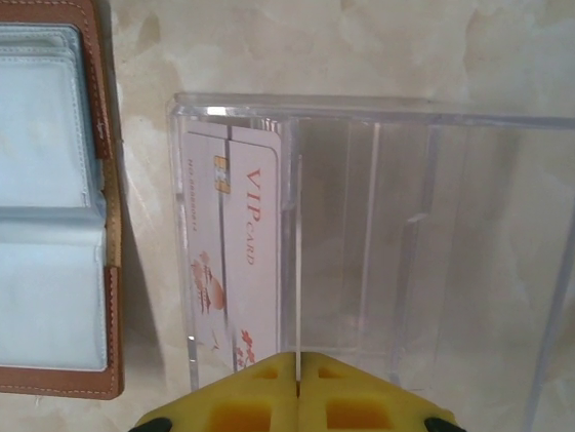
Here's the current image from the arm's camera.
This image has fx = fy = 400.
The camera is separated from the card holder near (109, 311) by 164 millimetres.
The depth of point (318, 169) is 153 millimetres.
The Euclidean distance from point (536, 175) to the card holder near (109, 311) measures 174 millimetres.
The photo places point (462, 111) at a depth of 143 millimetres.
Point (86, 50) is at a depth of 145 millimetres.
The 3D distance between point (500, 50) and point (86, 50) comes to 145 millimetres.
The range from the camera to point (477, 196) is 151 millimetres.
